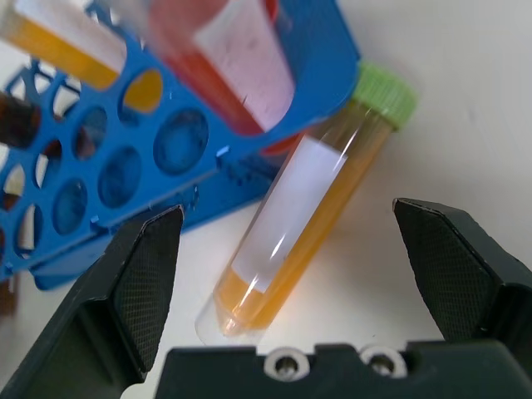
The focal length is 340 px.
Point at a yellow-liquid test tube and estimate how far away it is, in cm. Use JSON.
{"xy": [314, 186], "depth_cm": 12.1}
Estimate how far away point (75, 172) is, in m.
0.153
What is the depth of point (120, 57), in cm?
14.7
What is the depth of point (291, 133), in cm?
10.7
